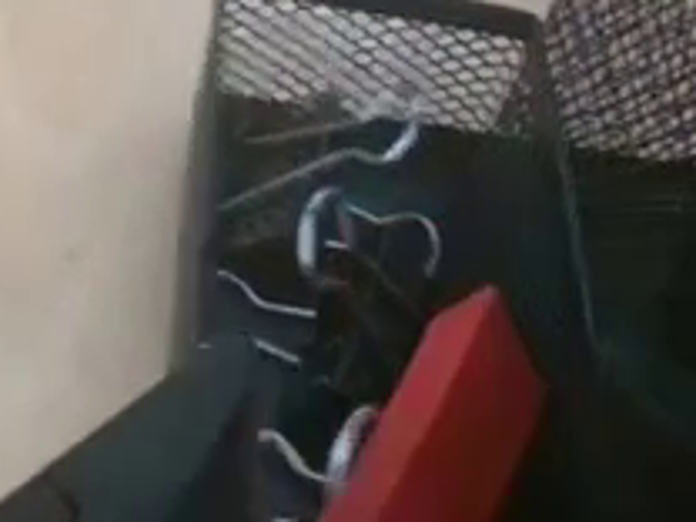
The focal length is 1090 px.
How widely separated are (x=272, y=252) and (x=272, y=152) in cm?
1.8

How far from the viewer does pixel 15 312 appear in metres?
0.18

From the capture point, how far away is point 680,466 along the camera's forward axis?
86mm

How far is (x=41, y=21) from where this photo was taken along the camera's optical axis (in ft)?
0.72

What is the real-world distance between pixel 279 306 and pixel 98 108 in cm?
6.3

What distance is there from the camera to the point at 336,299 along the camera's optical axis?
0.571 ft

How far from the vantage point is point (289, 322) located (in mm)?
173

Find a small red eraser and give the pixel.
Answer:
[409, 453]

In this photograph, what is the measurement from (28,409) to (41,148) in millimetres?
54

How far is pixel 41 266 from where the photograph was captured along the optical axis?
0.611ft

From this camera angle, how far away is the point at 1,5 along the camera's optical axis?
21.8cm

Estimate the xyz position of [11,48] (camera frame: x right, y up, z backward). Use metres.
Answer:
(-0.067, 0.042, -0.213)

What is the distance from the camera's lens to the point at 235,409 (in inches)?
3.54

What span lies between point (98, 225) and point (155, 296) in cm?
1.8

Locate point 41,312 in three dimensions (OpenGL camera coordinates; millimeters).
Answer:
(-52, -9, -181)
